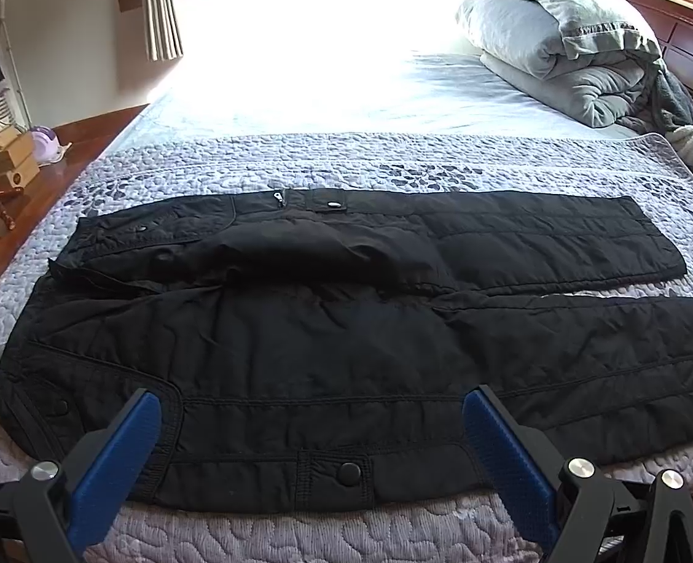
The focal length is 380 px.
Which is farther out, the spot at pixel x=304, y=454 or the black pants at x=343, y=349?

The black pants at x=343, y=349 lies farther out.

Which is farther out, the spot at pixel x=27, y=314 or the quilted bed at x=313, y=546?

The spot at pixel x=27, y=314 lies farther out.

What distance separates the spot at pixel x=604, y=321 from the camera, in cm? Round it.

Close to 36 cm.

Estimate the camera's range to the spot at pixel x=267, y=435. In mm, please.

Estimated at 274 mm.

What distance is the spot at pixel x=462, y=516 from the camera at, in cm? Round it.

24 cm, roughly.

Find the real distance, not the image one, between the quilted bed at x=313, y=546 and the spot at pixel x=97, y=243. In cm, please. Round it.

approx 43 cm

